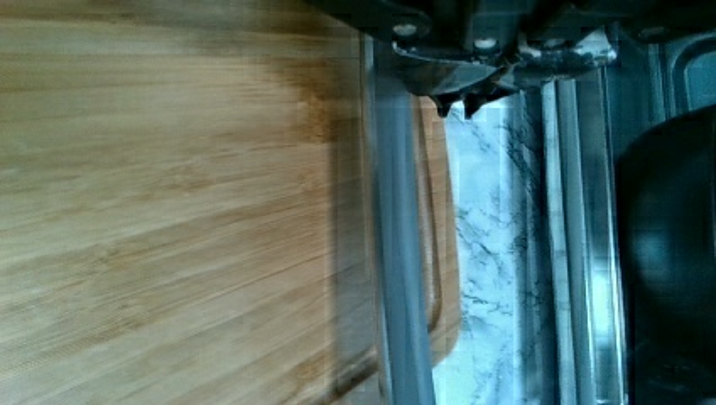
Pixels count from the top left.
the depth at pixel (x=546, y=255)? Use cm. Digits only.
34.6
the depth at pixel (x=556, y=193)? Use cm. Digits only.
32.0
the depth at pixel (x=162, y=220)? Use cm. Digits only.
13.3
